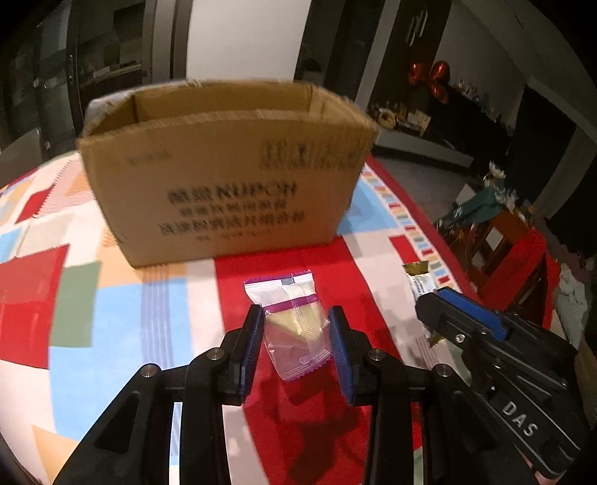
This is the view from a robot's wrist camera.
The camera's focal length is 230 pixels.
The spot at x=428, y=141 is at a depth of 2037 mm.
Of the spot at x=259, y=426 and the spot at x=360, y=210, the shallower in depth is the spot at x=259, y=426.
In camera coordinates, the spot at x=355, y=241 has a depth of 286 mm.
